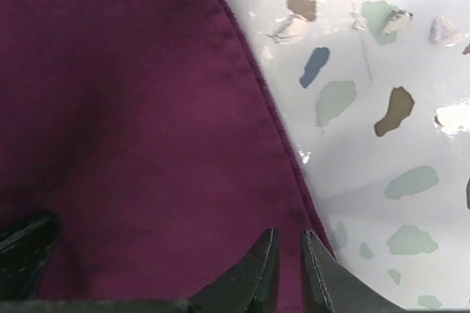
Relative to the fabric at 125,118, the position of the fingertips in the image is lower.
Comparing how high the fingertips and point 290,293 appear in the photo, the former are higher.
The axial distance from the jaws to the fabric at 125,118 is 42 millimetres.
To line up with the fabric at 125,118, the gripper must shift left.
